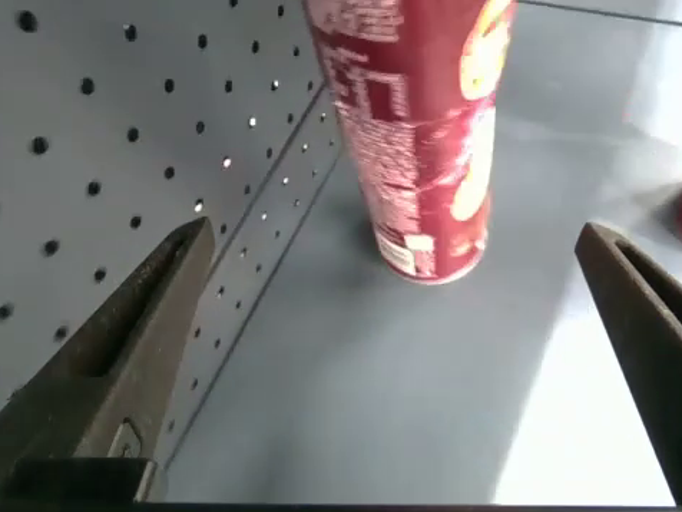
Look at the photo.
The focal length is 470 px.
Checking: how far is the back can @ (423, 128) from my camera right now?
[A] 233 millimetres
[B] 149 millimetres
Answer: B
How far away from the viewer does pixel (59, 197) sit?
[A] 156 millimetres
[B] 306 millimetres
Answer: A
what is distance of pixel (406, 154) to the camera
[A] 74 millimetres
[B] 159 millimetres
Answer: B
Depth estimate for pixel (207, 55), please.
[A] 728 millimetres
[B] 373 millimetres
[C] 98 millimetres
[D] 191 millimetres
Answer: D
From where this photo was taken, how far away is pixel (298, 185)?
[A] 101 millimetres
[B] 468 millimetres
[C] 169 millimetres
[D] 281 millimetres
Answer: D
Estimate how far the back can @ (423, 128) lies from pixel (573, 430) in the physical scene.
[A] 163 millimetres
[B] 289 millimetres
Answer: A
